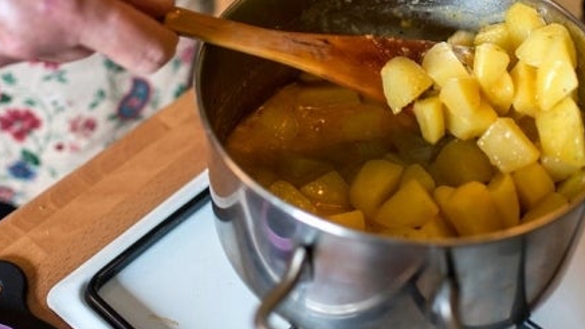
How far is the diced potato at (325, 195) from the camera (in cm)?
55.8
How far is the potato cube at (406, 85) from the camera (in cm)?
57.8
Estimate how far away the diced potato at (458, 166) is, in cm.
57.1
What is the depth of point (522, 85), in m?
0.574
